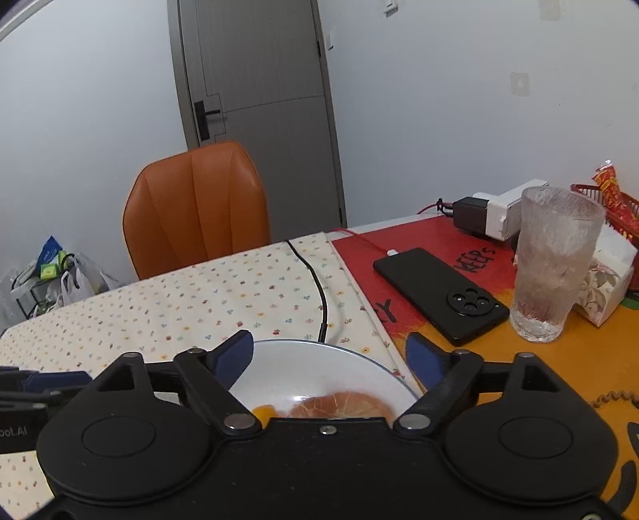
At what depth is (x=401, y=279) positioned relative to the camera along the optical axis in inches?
12.80

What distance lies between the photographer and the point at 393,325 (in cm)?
27.9

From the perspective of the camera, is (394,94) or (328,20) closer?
(394,94)

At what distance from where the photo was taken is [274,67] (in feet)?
4.753

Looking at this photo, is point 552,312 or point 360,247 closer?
point 552,312

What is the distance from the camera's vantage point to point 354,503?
1.42 inches

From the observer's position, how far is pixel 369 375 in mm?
182

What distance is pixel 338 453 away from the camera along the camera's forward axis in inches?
1.91

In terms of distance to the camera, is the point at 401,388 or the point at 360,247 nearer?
the point at 401,388

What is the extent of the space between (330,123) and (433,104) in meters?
1.021

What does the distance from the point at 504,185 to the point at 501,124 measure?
156 mm

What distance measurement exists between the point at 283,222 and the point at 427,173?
3.719 ft

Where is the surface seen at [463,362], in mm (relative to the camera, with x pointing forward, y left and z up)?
(84, -43, -31)

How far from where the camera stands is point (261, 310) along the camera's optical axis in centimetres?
32.1

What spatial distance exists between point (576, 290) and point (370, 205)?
1.395 meters

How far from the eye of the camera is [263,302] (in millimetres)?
333

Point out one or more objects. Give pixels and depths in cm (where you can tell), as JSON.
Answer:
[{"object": "charger block", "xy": [471, 215], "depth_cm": 38.9}, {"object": "frosted glass", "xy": [555, 264]}, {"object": "black phone", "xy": [439, 292], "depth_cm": 29.4}, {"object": "black cable", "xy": [322, 295]}]

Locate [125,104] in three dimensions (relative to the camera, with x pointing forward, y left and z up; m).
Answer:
(1.257, 1.187, 0.932)
